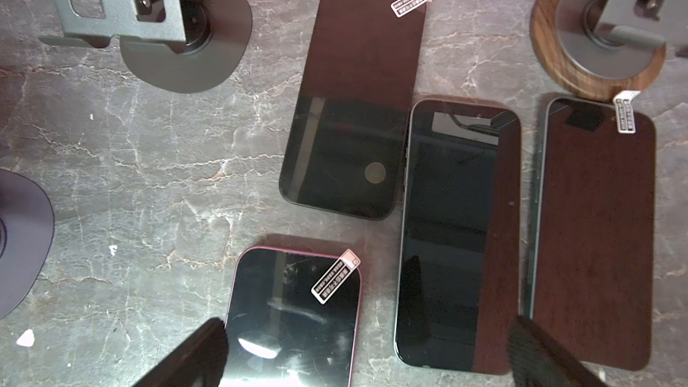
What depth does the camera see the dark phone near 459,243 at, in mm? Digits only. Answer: 172
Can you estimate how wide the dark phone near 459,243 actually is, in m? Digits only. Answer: 0.069
